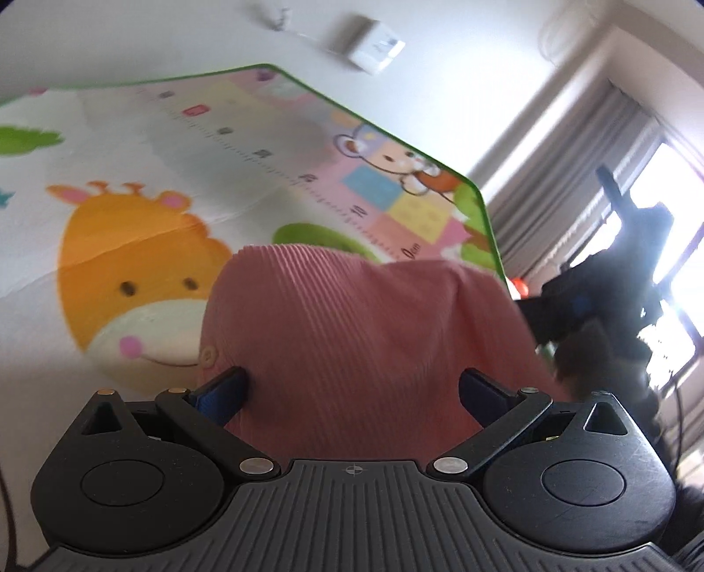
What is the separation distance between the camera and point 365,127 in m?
0.647

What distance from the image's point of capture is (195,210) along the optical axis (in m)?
0.344

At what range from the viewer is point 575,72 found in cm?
124.9

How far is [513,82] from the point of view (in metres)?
1.212

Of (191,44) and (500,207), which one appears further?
(500,207)

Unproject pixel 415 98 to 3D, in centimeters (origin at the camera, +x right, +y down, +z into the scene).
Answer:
(22.9, -71.4, 105.7)

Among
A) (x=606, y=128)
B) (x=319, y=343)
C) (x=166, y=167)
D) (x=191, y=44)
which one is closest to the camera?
(x=319, y=343)

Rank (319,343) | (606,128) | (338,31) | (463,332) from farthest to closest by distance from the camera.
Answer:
1. (606,128)
2. (338,31)
3. (463,332)
4. (319,343)

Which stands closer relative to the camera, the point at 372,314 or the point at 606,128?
the point at 372,314

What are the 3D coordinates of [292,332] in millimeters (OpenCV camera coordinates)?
(-24, 15, 127)

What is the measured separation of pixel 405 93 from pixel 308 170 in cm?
74.7

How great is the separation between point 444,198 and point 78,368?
0.607 m

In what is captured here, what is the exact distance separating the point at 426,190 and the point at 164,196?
0.455 meters

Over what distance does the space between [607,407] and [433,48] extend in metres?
1.215

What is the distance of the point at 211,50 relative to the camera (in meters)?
0.580

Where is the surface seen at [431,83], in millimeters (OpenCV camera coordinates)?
(291, -776, 1030)

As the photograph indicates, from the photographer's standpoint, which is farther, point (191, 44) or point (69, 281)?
point (191, 44)

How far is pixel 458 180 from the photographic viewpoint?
621 millimetres

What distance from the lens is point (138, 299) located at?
0.216m

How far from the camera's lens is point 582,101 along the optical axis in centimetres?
165.7

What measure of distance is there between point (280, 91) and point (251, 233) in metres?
0.458

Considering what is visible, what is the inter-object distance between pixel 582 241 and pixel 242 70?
249.0 centimetres

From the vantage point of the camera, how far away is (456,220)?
57.4cm
